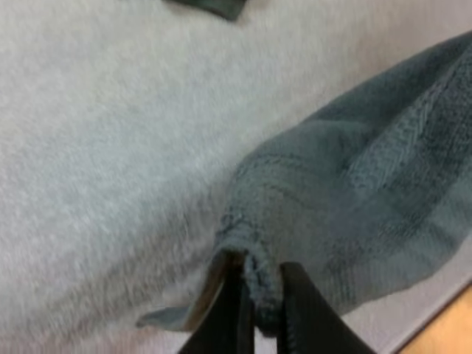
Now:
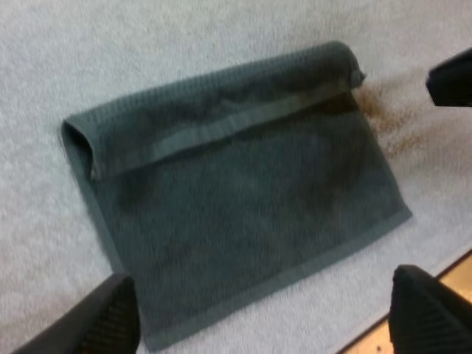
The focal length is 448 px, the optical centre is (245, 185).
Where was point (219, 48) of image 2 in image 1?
[217, 91]
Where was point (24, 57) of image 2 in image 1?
[38, 135]
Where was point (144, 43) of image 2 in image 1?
[145, 101]
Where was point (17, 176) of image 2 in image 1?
[45, 248]
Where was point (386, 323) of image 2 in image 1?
[418, 340]
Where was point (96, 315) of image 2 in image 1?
on the gripper
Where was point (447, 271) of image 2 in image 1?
out of view
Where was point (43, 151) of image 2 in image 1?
[66, 221]
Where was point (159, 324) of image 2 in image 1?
out of view
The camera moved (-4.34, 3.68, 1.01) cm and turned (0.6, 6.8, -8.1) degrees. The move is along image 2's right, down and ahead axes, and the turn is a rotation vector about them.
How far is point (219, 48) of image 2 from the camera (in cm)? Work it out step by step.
Same point in image 1: (217, 91)
Lens distortion: small
Without the rotation = (217, 91) rotated by (-0.6, -6.8, 8.1) degrees = (177, 88)
Parallax in x = 177 - 219 = -42 px
Pixels from centre = 177 - 245 = -68 px
Depth = (focal length * move right - pixels from centre * move ahead) / parallax = (448 * (-4.34) - (-68) * 1.01) / (-42) = (-1944.32 - (-68.68)) / (-42) = -1875.64 / (-42) = 44.7 cm
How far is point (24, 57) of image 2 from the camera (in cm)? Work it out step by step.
Same point in image 1: (38, 135)
Lens distortion: small
Without the rotation = (38, 135) rotated by (-0.6, -6.8, 8.1) degrees = (-20, 102)
Parallax in y = 102 - 57 = 45 px
Pixels from centre = 102 - 185 = -83 px
Depth = (focal length * move down - pixels from centre * move ahead) / parallax = (448 * 3.68 - (-83) * 1.01) / 45 = (1648.64 - (-83.83)) / 45 = 1732.47 / 45 = 38.5 cm
